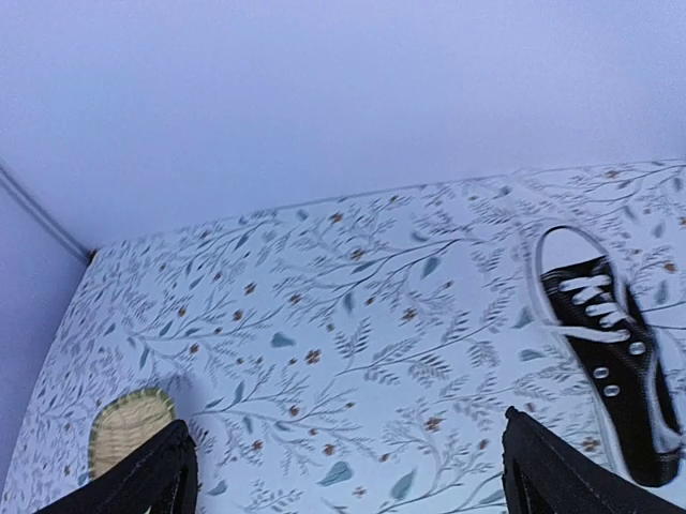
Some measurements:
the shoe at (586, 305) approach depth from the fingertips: 6 in
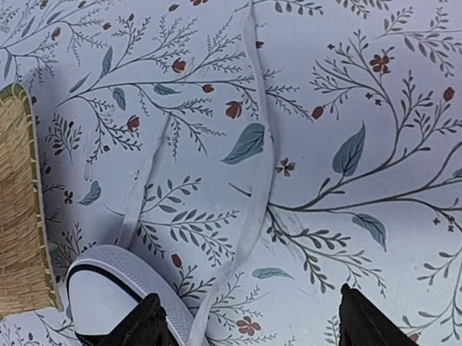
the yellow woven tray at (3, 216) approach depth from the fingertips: 5 in
